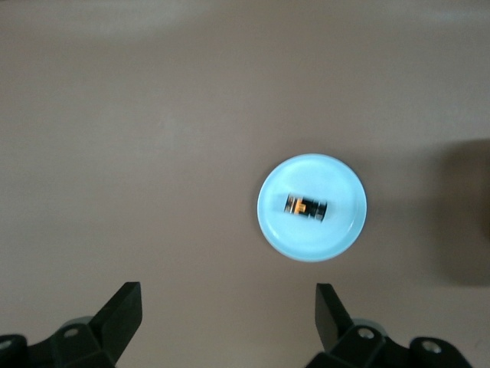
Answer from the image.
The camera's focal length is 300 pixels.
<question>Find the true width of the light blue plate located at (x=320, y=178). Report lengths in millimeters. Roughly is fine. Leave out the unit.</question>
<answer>186</answer>
